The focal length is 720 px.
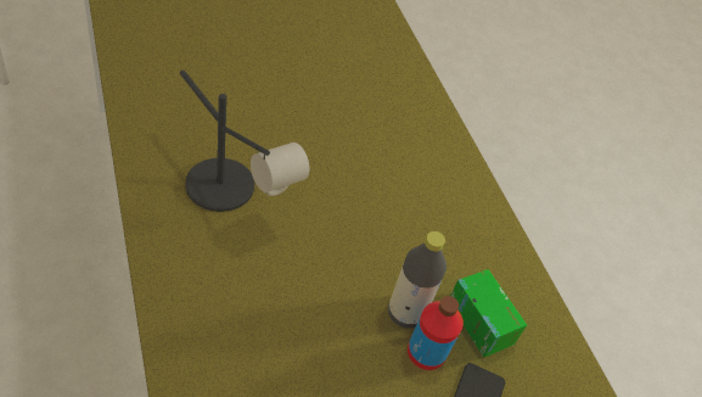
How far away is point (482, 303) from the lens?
49.18 inches

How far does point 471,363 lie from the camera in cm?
124.2

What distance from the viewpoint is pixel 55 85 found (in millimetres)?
2556

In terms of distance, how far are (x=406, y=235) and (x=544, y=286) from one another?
28.2 cm

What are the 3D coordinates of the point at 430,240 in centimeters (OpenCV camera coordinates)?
(12.5, 6.6, 113.1)

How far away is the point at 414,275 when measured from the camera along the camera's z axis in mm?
1165

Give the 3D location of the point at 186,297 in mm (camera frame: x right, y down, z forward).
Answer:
(-282, 171, 1251)

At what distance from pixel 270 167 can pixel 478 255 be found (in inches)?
18.40

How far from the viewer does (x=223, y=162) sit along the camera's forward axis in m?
1.36

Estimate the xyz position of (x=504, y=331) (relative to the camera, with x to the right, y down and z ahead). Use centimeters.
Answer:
(26.0, 22.6, 121.9)

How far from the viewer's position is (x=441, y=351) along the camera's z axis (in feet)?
3.88

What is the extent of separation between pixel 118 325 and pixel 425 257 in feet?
3.84

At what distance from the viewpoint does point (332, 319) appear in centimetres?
126.6

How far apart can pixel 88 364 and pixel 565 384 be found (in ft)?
4.14

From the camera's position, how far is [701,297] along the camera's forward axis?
2387 millimetres

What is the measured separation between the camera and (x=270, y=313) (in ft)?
4.12
